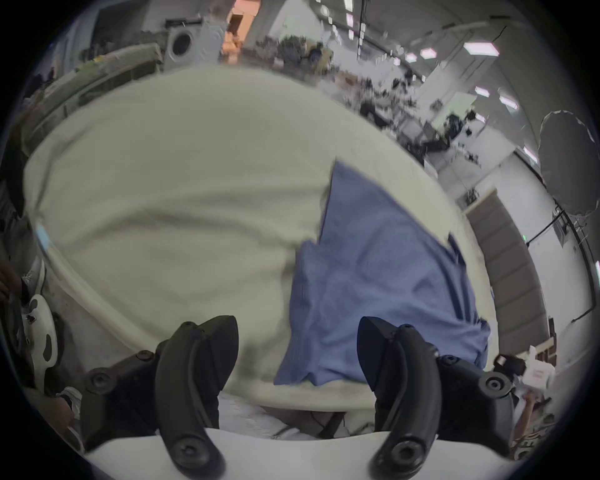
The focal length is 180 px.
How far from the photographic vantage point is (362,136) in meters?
0.552

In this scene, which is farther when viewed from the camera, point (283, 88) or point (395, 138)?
point (395, 138)

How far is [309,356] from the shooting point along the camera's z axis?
0.142m

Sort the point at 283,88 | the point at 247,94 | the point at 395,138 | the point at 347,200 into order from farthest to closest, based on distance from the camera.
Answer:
the point at 395,138
the point at 283,88
the point at 247,94
the point at 347,200

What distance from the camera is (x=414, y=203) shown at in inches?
17.60

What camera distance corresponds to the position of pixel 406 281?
257 mm

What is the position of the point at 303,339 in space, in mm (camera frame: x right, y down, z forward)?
(4, 92, 149)

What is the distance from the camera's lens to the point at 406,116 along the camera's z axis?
2853 mm

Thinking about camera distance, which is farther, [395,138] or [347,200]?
[395,138]

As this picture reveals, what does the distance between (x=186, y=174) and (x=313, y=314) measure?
217mm

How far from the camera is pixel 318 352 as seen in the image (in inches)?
5.93

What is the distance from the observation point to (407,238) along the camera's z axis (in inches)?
12.63

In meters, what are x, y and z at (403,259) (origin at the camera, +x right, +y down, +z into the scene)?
(0.183, 0.034, 0.280)

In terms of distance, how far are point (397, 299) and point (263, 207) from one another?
0.740 ft

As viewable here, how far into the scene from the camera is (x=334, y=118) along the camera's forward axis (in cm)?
53.3

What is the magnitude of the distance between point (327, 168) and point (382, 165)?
27.7cm

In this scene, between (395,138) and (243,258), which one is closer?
(243,258)

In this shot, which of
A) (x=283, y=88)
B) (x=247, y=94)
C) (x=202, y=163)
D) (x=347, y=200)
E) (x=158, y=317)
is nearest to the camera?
(x=158, y=317)

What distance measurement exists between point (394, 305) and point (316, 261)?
0.137 meters

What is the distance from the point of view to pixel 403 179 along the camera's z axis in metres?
0.515

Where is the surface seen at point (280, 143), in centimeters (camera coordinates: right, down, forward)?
(-3.5, -17.7, 29.1)

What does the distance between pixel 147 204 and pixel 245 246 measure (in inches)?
4.80

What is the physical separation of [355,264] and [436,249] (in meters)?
0.299
